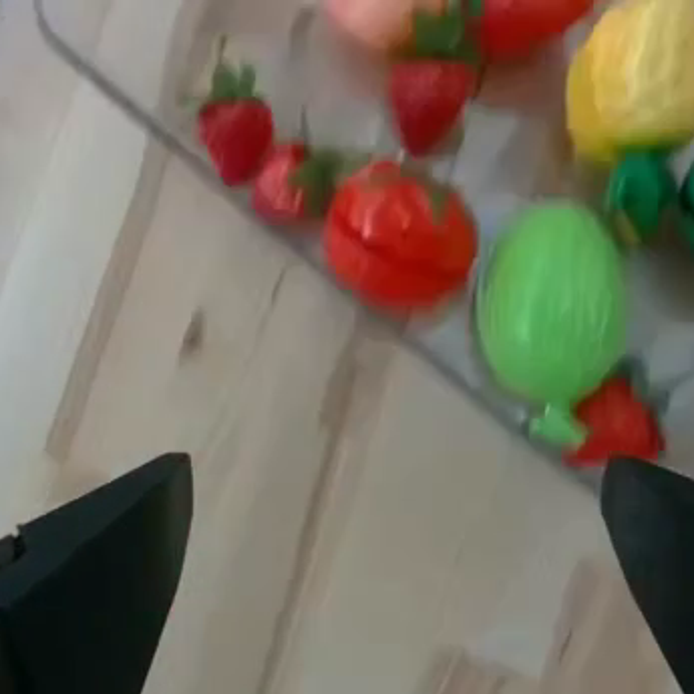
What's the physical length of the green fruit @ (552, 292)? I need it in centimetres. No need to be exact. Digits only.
8

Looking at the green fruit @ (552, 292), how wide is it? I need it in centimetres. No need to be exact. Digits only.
5

